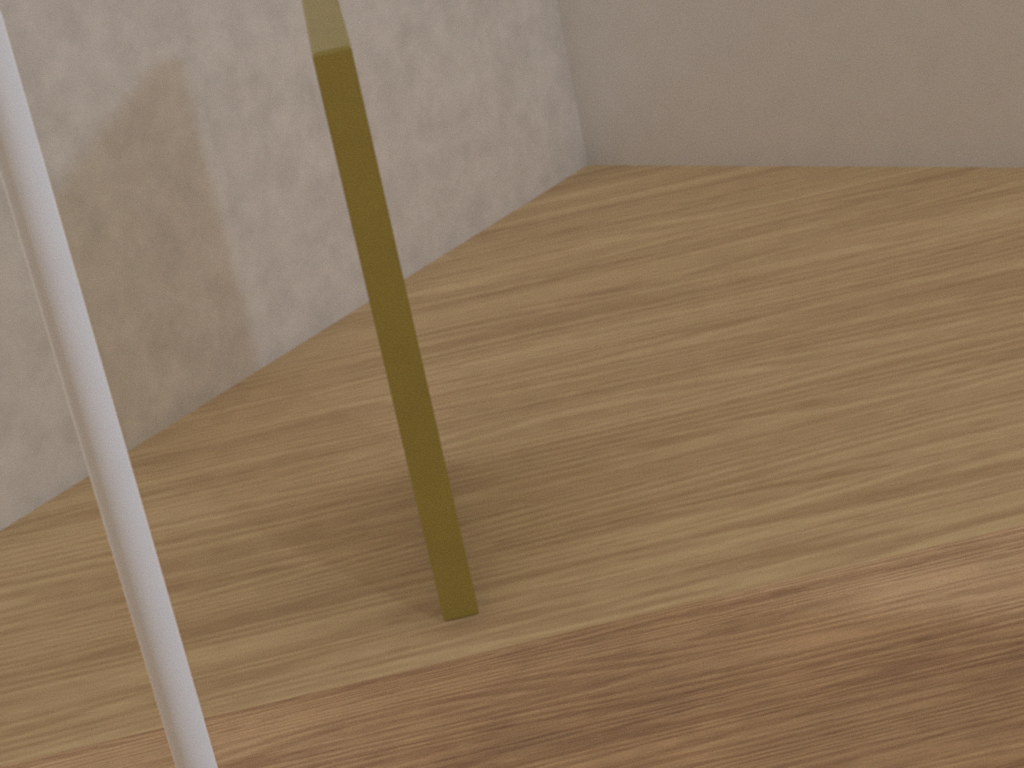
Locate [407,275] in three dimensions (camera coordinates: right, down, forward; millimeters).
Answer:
(-203, -211, 4089)

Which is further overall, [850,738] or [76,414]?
[850,738]

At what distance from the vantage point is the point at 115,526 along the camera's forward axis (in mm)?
454

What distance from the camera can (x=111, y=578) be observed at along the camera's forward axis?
3065mm

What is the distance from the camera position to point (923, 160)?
161.23 inches

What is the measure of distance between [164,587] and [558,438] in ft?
9.06

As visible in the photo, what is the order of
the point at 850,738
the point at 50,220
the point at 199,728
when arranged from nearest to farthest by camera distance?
the point at 50,220
the point at 199,728
the point at 850,738

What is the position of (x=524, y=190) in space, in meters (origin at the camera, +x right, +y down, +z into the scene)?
(0.026, -0.402, 4.382)

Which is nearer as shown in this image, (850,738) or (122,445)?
(122,445)

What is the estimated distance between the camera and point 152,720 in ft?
8.69

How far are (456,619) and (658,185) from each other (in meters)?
1.78

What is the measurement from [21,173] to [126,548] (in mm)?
85

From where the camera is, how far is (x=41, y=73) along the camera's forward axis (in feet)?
10.88

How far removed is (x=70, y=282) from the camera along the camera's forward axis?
1.429 feet

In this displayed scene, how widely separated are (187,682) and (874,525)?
2352mm

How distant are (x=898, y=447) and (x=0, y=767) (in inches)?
90.53

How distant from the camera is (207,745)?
478mm

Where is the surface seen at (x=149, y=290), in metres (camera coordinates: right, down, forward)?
(-0.608, -0.157, 3.537)

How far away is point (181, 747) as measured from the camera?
475 mm

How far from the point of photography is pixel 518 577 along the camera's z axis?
110.85 inches

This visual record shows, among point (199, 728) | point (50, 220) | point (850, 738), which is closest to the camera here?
point (50, 220)
